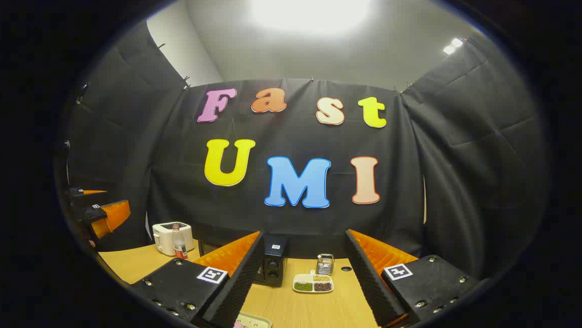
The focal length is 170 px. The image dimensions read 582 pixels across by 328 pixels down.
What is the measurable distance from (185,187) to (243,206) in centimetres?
42.3

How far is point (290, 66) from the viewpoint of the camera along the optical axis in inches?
77.46

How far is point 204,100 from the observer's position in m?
1.067

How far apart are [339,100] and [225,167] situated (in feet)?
2.969

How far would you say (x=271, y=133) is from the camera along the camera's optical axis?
93.1 centimetres

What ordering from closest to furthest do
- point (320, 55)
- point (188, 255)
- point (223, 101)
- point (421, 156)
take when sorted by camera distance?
point (188, 255) → point (421, 156) → point (223, 101) → point (320, 55)

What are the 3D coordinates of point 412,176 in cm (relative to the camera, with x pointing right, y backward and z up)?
(75.1, -79.6, -8.6)

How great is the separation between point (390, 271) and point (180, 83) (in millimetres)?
1806

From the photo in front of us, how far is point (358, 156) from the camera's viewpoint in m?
0.867

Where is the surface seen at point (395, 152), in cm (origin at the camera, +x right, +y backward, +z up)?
(65.6, -86.6, 8.4)

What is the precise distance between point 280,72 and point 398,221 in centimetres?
250.3

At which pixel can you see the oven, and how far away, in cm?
(274, 263), 44.1 cm

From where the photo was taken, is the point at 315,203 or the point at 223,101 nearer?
the point at 315,203

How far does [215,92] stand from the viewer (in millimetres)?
1087

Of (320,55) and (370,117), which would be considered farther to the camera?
(320,55)

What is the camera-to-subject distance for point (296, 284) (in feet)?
1.430

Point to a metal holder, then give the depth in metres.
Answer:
(324, 263), 0.522 metres

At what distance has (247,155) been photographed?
89.6 cm

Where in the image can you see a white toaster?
(169,237)

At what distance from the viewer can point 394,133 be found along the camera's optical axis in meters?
0.914
